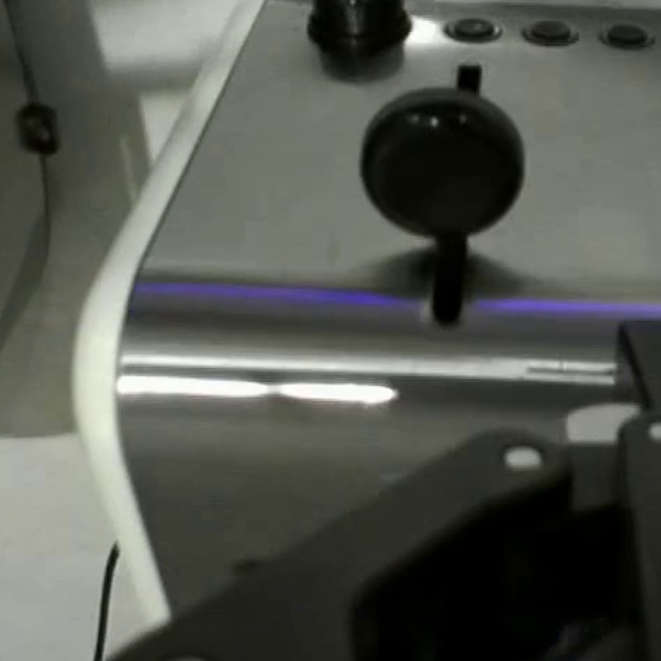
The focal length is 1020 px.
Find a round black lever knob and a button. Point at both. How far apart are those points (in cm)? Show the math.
Round black lever knob: pixel (440, 139), depth ≈ 19.7 cm
Button: pixel (545, 31), depth ≈ 29.4 cm
Gap across the image ≈ 5.2 cm
Depth gap = 29.4 - 19.7 = 9.7 cm
Straight-line distance = √(gap across the image² + depth gap²) = √(5.2² + 9.7²) = 11.0 cm
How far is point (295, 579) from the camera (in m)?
0.10
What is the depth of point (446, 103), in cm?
19.5
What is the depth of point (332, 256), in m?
0.22
